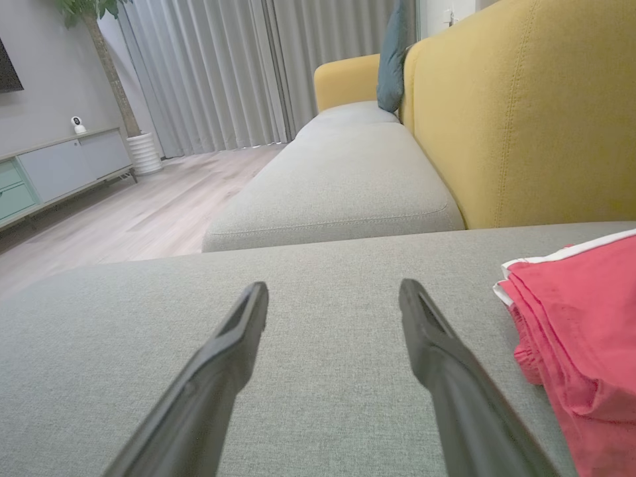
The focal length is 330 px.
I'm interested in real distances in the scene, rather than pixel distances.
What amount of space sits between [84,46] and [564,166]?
390.4 cm

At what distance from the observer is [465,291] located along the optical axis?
309 millimetres

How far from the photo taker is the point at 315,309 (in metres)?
0.320

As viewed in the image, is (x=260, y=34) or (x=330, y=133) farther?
(x=260, y=34)

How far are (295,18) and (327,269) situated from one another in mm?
3709

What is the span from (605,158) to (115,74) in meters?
3.838

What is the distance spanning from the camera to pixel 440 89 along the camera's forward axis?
34.29 inches

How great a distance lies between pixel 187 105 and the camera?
3842 millimetres

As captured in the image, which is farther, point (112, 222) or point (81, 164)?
point (81, 164)

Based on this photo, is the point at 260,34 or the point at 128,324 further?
the point at 260,34

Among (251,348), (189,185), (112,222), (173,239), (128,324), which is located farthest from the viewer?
(189,185)

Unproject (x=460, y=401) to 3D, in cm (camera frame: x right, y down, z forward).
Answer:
(3.0, 3.4, 6.4)

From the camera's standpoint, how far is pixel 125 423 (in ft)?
0.798

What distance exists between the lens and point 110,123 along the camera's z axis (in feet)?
10.708

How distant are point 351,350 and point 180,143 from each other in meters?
4.309

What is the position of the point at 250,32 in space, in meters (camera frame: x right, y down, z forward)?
(-0.678, -2.086, 3.463)

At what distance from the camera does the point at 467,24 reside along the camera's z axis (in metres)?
0.752

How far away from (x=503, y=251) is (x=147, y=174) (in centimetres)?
361.5

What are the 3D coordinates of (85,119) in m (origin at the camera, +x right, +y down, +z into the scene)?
(-2.060, -1.051, 2.988)

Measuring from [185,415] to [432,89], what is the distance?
3.633 ft

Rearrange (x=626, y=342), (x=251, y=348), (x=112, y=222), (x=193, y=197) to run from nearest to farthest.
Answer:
1. (x=251, y=348)
2. (x=626, y=342)
3. (x=112, y=222)
4. (x=193, y=197)

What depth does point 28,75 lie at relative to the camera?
8.263ft

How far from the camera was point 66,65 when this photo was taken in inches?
112.57
